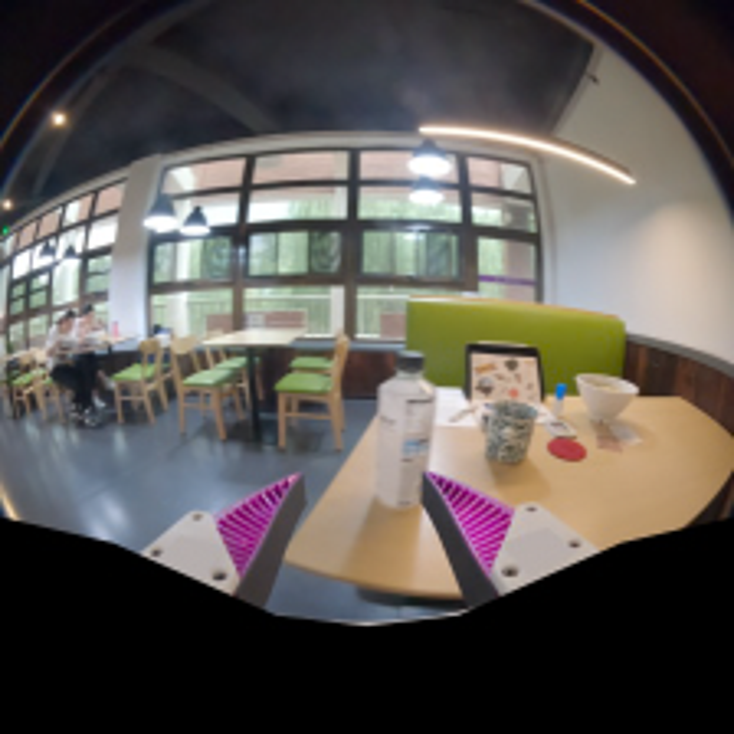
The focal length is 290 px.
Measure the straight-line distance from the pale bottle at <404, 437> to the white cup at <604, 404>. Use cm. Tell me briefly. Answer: Straight line: 55.1 centimeters.
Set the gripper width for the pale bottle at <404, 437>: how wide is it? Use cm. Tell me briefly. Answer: Around 6.3 centimeters, I'd say.
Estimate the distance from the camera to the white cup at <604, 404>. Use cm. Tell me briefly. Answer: Estimated at 50.0 centimeters.
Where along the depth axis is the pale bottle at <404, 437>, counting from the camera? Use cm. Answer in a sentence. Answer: I'd say 32.4 centimeters.
